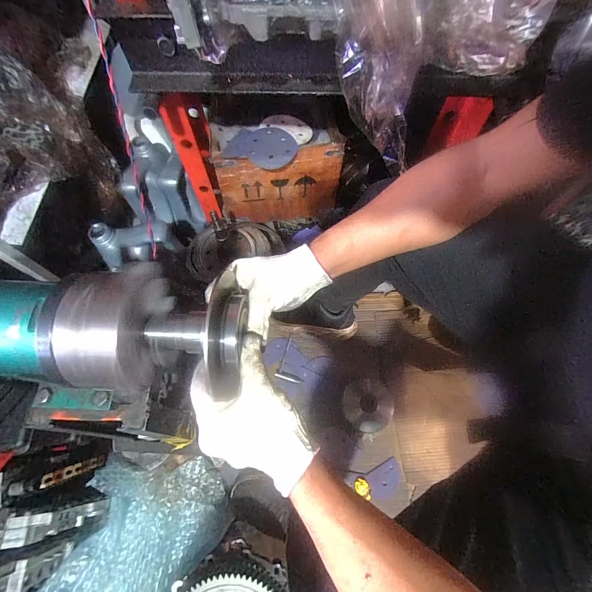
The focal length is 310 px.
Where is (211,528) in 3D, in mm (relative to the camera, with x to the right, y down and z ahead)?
(-184, 506, 667)

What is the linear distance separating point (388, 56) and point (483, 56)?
0.118 m

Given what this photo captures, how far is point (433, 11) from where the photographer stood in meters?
0.337

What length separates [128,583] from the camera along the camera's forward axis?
607 mm

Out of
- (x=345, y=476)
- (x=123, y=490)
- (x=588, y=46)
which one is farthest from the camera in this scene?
(x=345, y=476)

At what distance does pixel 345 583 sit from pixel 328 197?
73.3 cm

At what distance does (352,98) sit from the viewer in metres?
0.392

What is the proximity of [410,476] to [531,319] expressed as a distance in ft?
1.780

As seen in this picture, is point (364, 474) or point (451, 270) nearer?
point (451, 270)

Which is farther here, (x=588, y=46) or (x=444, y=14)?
(x=588, y=46)

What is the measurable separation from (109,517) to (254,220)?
29.61 inches

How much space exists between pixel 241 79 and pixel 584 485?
0.677 m

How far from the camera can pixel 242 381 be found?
0.984 feet

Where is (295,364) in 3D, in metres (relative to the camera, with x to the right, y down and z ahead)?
(-0.002, 0.187, 0.834)

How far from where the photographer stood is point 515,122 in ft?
0.965

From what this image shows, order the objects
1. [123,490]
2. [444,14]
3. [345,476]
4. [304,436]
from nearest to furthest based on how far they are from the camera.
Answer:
[304,436] < [444,14] < [123,490] < [345,476]

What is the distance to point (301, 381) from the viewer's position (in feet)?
2.660

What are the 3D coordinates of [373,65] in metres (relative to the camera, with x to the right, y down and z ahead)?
(0.091, -0.268, 0.358)

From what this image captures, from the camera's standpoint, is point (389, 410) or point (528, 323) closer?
point (528, 323)

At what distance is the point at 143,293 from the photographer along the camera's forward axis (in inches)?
12.56

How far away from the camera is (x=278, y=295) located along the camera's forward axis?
1.130 feet

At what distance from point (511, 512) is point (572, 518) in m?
0.050

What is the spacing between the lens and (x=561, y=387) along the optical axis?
346 millimetres
